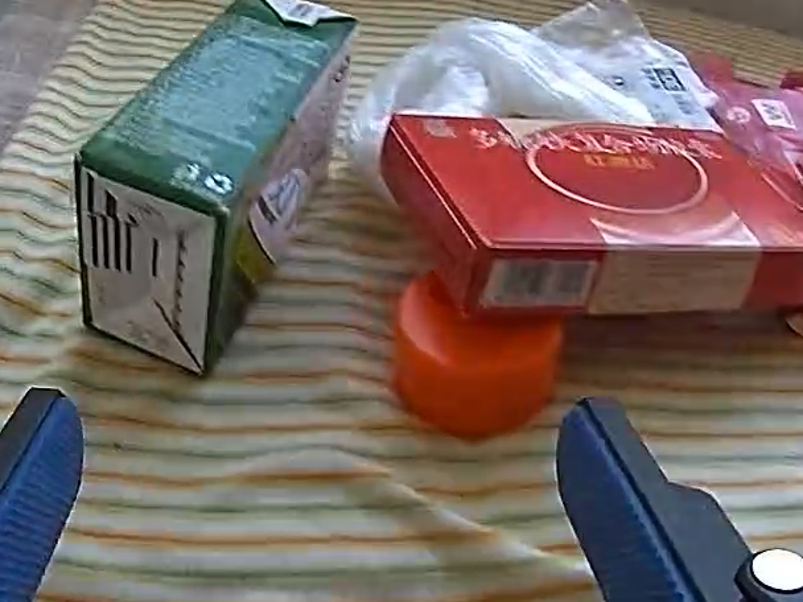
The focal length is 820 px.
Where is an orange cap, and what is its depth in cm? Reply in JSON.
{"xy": [474, 371], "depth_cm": 19.9}
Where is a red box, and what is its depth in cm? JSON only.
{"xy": [600, 207], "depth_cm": 21.7}
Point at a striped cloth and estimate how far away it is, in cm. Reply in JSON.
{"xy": [255, 548], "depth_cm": 18.3}
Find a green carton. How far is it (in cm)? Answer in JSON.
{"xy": [197, 174], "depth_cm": 18.7}
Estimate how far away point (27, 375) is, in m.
0.212
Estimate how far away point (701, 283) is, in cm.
21.3
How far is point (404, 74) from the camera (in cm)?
29.9
